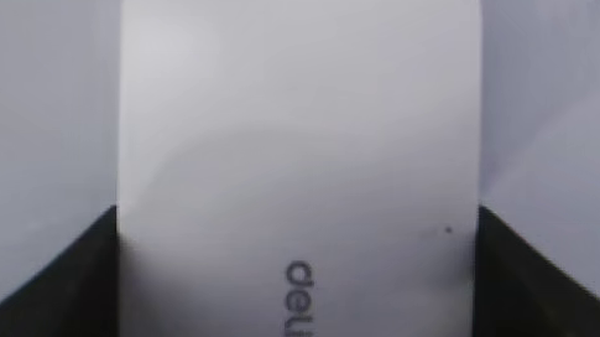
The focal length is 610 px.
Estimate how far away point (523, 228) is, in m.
0.137
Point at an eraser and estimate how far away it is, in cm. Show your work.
Location: (298, 180)
Endpoints: (119, 182), (478, 182)
Size in pixels = 478 − 119 = 359 px
Actual size ≈ 6.2 cm
Depth = focal length × actual size ÷ size in pixels = 610 × 6.2 ÷ 359 = 10.5 cm
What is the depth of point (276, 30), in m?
0.106
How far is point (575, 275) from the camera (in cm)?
13.9
